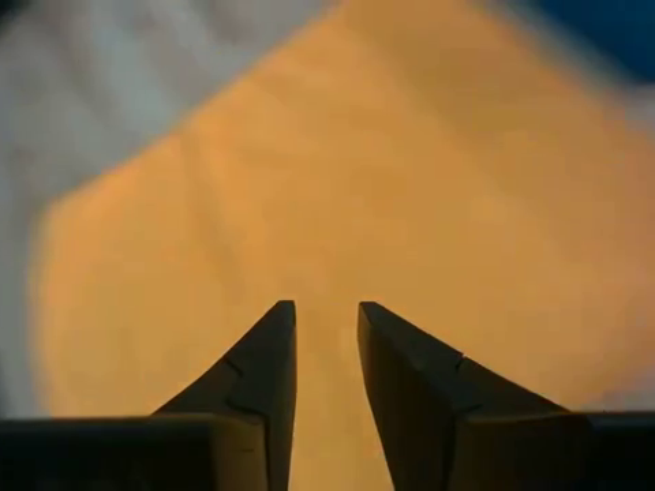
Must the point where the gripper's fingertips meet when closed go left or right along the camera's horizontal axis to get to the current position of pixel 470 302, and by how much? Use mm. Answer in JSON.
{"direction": "right", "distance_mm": 71}

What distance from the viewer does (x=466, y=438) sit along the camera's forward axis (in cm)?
5.8

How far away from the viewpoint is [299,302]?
262mm

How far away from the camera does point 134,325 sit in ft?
0.95

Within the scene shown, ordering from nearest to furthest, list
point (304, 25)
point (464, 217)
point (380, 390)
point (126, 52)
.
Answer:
point (380, 390) < point (464, 217) < point (304, 25) < point (126, 52)

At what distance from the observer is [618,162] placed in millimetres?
238

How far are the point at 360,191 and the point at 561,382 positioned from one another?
14.5 cm

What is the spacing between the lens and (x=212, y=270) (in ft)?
0.94

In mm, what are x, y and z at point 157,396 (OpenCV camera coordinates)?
(-106, 94, 269)

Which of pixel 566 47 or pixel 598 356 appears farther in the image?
pixel 566 47

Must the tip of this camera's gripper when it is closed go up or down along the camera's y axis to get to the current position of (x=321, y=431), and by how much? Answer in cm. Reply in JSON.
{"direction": "down", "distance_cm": 8.0}

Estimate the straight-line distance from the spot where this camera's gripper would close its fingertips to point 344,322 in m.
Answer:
0.14

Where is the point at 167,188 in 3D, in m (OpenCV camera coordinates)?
(-0.119, -0.042, 0.320)

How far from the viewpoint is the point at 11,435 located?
0.107ft

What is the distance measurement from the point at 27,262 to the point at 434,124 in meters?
0.33

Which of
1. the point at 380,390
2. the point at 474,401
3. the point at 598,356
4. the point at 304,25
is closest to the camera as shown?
the point at 474,401

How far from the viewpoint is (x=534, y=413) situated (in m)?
0.06

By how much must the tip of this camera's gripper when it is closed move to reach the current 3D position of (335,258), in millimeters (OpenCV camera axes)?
(1, -11, 155)

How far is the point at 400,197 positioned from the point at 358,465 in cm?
14.9

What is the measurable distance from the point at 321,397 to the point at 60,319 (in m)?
0.21

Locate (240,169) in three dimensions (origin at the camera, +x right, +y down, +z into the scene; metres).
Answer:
(-0.061, -0.053, 0.306)

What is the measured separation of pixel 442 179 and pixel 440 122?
0.126 feet

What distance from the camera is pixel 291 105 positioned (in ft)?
1.02

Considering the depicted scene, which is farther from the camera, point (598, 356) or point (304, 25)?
point (304, 25)

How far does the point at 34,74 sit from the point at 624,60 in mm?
487

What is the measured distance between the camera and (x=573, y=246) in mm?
231

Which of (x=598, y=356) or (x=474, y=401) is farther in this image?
(x=598, y=356)
